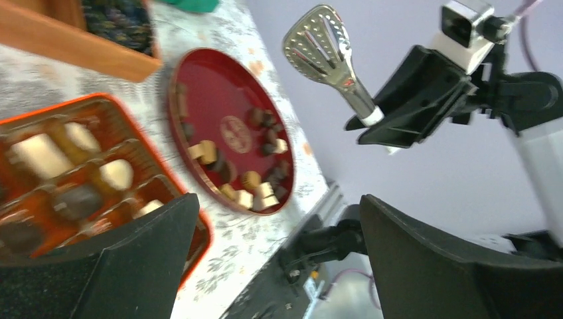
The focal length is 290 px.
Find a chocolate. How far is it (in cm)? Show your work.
Position in the image: (77, 203)
Opposite edges: (71, 189), (85, 218)
Size in pixels = sqrt((85 - 71)^2 + (218 - 189)^2) = 32 px
Real size ≈ 2.8 cm
Depth = focal length * real size / size in pixels = 290 * 2.8 / 32 = 25.4 cm
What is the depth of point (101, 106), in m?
0.26
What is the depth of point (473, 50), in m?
0.29
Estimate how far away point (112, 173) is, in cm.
27.2
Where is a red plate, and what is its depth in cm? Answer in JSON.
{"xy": [226, 91], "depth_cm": 52.4}
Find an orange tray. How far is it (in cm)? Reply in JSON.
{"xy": [94, 111], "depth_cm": 26.4}
